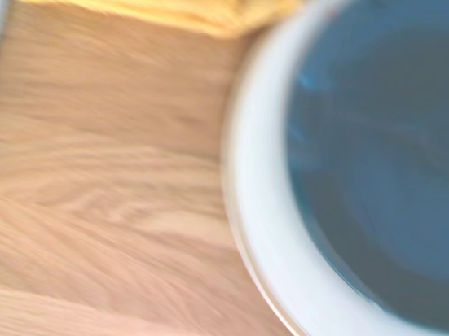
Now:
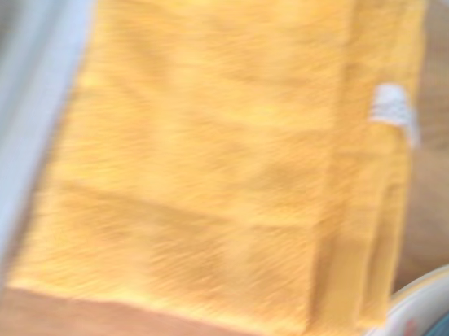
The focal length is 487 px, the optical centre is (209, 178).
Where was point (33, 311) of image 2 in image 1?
[34, 25]
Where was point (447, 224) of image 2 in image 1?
out of view
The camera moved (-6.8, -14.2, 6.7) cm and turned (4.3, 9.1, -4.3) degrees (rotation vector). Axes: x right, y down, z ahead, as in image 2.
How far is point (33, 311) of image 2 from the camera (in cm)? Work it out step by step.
In image 1: (34, 25)
Lens distortion: small
Corrected for the turn = (34, 25) rotated by (-4.3, -9.1, 4.3) degrees = (-43, 39)
Parallax in y = 39 − 311 = -272 px
Pixels from centre = 39 − 178 = -139 px
Depth = (focal length × move down − pixels from centre × move ahead) ÷ parallax = (487 × (-14.2) − (-139) × 6.7) ÷ (-272) = (-6915.4 − (-931.3)) ÷ (-272) = -5984.1 ÷ (-272) = 22.0 cm
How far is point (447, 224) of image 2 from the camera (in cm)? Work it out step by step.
In image 1: out of view, so can't triangulate
Depth by eye ≈ 28.6 cm
